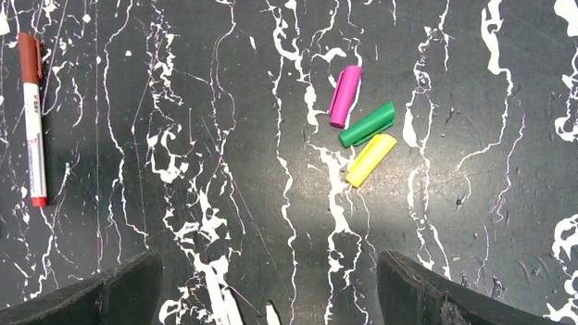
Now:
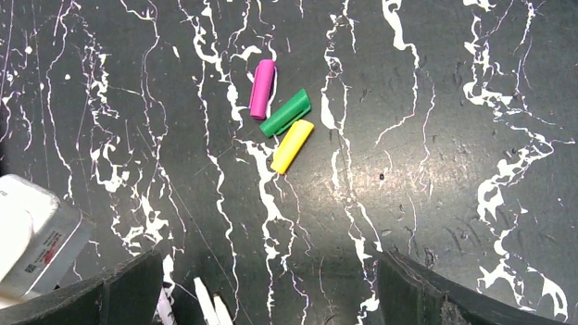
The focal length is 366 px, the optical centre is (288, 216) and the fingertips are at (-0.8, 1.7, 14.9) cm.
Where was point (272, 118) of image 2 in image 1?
[353, 129]
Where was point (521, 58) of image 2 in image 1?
out of view
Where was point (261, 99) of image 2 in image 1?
[343, 107]
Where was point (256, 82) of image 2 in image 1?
[339, 88]
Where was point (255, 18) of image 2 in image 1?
[343, 19]
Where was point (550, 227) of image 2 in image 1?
out of view
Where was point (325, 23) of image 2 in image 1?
[418, 35]
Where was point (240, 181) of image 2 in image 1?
[309, 189]
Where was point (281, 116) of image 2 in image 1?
[363, 127]
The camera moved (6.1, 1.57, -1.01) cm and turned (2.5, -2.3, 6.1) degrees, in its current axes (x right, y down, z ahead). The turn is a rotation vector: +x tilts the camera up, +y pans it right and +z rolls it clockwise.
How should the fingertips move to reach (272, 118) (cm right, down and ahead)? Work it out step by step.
In image 1: (353, 129)
Lens distortion: small
Without the rotation = (353, 129) rotated by (-2.5, 2.3, -6.1) degrees = (359, 138)
Shift in x = 359 - 272 = 87 px
Pixels from centre = 359 - 288 = 71 px
Depth = (focal length * move right - pixels from centre * move ahead) / shift = (366 * 6.1 - 71 * (-1.01)) / 87 = (2232.6 - (-71.71)) / 87 = 2304.31 / 87 = 26.5 cm
Right of the camera = (x - centre x) * depth / focal length = (272 - 288) * 26.5 / 366 = -1.2 cm
Down from the camera = (y - centre y) * depth / focal length = (118 - 216) * 26.5 / 366 = -7.1 cm
Offset = (right, down, depth) - fingertips = (-1.2, -7.1, 26.5) - (-0.8, 1.7, 14.9) = (-0.4, -8.8, 11.6) cm
Between the fingers? no
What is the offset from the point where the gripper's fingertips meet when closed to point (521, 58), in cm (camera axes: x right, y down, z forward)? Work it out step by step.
In image 1: out of view, so can't triangulate
Estimated depth ~ 23.9 cm
Right of the camera ~ 15.4 cm
Down from the camera ~ -10.5 cm
Offset = (right, down, depth) - fingertips = (15.4, -10.5, 23.9) - (-0.8, 1.7, 14.9) = (16.2, -12.2, 9.0) cm
Between the fingers? no
